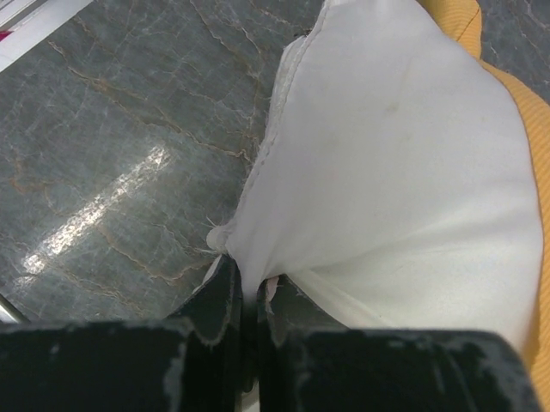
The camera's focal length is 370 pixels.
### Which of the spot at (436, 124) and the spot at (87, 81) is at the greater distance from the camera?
The spot at (87, 81).

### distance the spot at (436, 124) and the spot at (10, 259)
30.9 centimeters.

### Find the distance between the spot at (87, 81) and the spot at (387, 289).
26.5 centimeters.

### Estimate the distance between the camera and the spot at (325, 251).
14.8 centimeters.

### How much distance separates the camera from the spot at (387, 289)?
16.2 centimeters.

